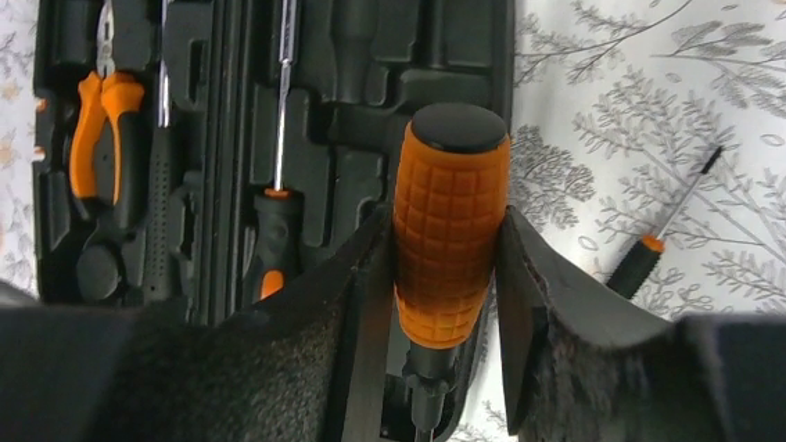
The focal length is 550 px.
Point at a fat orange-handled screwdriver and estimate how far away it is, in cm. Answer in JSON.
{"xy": [451, 191], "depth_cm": 11.6}
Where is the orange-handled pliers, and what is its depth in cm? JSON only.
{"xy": [112, 94], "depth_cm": 31.7}
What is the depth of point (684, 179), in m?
0.237
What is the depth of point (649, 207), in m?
0.243
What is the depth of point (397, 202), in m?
0.126
